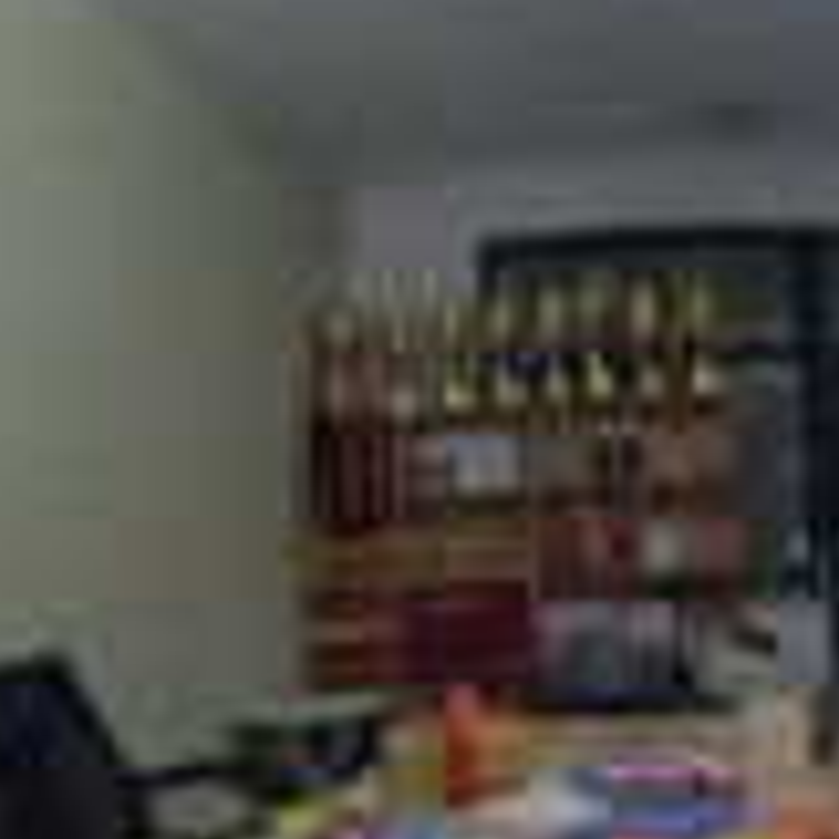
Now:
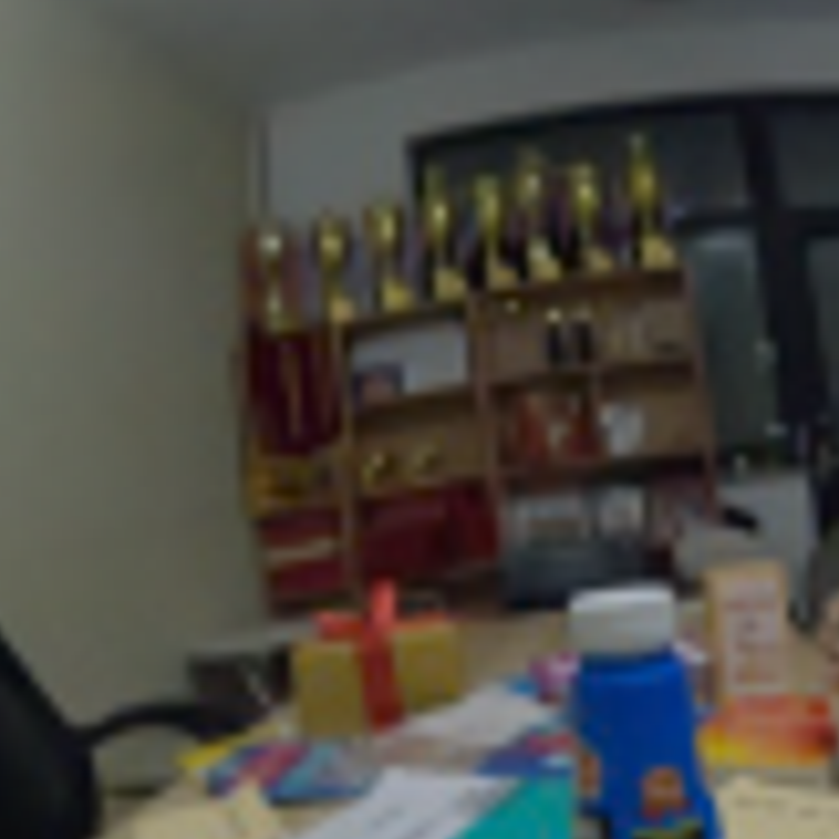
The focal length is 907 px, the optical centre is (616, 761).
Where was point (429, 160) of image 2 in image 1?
[499, 265]
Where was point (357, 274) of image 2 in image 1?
[421, 370]
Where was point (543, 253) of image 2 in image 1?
[599, 369]
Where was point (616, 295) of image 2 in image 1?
[663, 415]
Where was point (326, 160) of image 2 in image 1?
[400, 253]
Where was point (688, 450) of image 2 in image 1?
[719, 571]
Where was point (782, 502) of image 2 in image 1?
[801, 628]
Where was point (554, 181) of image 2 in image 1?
[615, 301]
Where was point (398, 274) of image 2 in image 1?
[460, 375]
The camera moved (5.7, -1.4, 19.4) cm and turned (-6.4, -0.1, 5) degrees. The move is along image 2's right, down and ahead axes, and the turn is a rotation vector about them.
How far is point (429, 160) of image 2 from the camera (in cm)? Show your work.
Same point in image 1: (499, 265)
Lens distortion: too large to triangulate
Estimated depth ≈ 316.4 cm
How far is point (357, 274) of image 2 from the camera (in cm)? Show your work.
Same point in image 1: (421, 370)
Lens distortion: too large to triangulate
Estimated depth ≈ 321.0 cm
